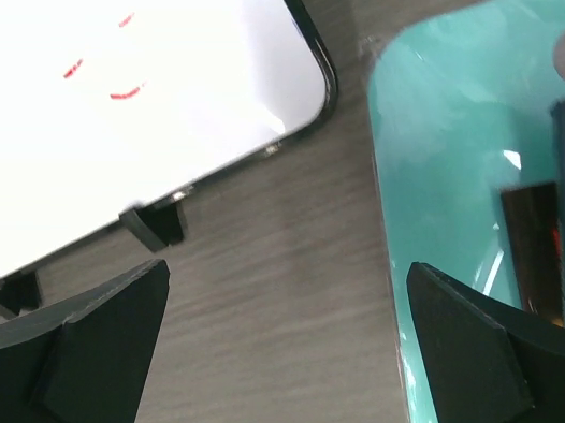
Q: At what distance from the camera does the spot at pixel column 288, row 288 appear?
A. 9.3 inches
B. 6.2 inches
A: A.
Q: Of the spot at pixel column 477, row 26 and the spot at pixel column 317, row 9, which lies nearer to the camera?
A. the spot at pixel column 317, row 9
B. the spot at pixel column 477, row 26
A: B.
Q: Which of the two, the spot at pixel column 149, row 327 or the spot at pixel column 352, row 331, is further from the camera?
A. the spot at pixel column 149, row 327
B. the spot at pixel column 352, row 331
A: B.
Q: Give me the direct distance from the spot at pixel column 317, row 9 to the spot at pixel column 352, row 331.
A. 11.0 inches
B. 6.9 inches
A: B.
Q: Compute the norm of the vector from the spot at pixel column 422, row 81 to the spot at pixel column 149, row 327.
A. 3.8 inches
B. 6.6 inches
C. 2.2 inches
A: B.
